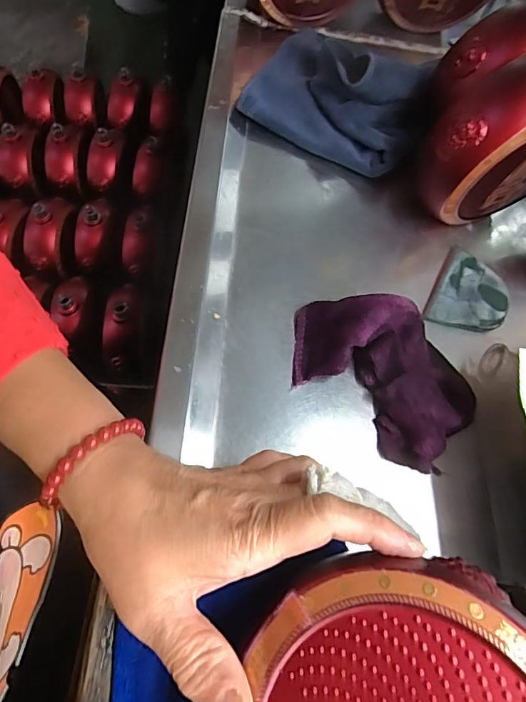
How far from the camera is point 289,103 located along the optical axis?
437mm

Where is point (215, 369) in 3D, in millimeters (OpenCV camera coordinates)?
(-36, 13, 328)

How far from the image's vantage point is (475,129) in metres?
0.320

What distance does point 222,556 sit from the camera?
19.2 cm

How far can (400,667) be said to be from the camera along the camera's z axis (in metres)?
0.177

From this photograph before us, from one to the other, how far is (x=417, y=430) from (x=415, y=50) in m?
0.460

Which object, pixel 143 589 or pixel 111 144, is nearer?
pixel 143 589

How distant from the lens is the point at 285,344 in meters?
0.351

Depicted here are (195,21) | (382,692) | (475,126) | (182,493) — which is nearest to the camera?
(382,692)

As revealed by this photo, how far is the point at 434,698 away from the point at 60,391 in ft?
0.679

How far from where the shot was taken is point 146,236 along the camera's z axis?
2.242 ft

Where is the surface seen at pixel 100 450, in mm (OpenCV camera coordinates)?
(-80, 49, 217)

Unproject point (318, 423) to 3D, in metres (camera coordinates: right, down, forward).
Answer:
(0.039, 0.051, 0.332)

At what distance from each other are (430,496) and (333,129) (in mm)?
337

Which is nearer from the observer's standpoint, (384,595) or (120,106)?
(384,595)

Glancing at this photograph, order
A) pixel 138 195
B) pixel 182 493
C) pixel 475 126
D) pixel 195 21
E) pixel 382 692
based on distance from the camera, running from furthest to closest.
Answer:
pixel 195 21 > pixel 138 195 > pixel 475 126 > pixel 182 493 > pixel 382 692

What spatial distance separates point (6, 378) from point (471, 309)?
0.351 m

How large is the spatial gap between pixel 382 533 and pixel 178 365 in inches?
6.91

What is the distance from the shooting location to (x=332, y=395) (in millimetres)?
342

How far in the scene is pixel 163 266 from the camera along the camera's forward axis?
680mm

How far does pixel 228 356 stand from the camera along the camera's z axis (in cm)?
33.7
